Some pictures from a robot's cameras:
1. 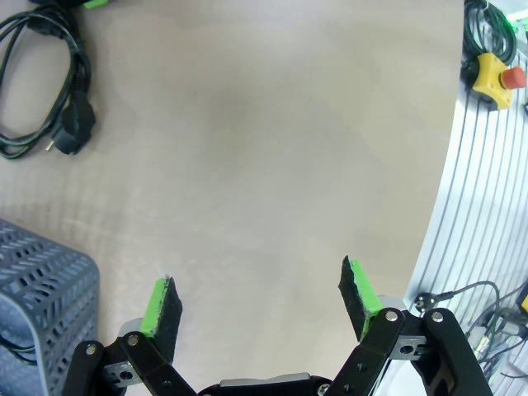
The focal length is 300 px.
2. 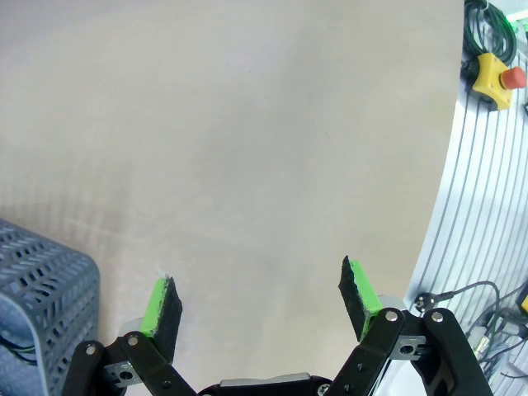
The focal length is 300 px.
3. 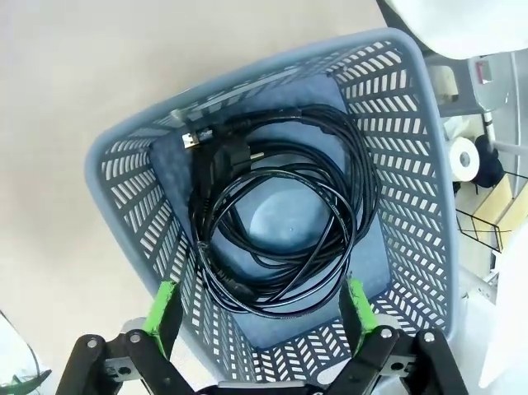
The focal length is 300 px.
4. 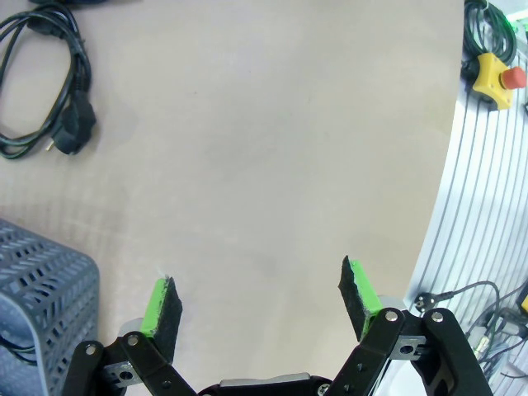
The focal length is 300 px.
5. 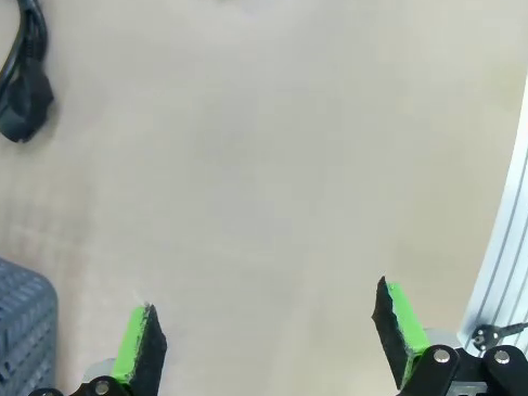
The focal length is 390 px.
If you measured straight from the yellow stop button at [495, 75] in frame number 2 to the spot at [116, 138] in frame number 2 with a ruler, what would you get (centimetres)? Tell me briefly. ~54.8 cm
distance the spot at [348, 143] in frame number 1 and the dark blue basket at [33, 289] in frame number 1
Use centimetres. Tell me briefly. About 27.8 cm.
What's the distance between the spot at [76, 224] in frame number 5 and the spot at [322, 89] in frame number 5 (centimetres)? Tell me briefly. It's about 19.0 cm.
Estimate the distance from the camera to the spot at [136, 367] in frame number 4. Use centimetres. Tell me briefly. Its depth is about 7.8 cm.
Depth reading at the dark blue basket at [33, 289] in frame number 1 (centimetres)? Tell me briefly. I'd estimate 15.3 cm.
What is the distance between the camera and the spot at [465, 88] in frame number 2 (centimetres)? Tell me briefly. Around 41.0 cm.
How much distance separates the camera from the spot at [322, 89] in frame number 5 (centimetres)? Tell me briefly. Approximately 25.2 cm.
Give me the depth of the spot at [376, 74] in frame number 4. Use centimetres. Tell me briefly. Around 25.3 cm.
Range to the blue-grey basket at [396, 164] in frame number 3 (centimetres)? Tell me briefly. Roughly 24.9 cm.
